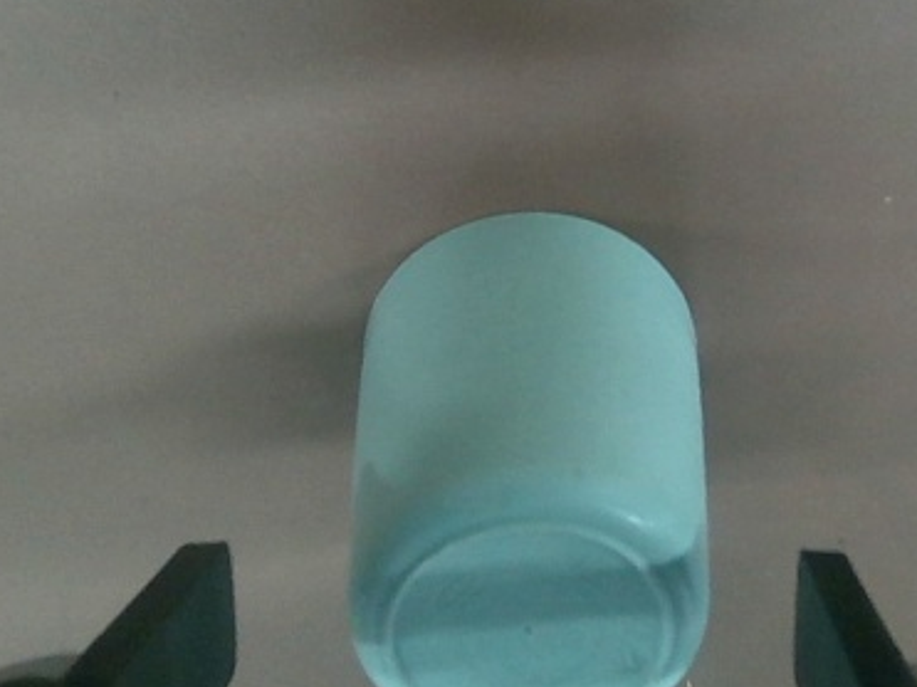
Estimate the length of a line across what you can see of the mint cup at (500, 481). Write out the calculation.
Actual size ≈ 5.7 cm
Edges: (354, 481), (703, 481)
Size in the image = 703 - 354 = 349 px
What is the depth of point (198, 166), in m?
0.20
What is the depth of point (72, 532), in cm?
23.1
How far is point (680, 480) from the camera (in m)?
0.15
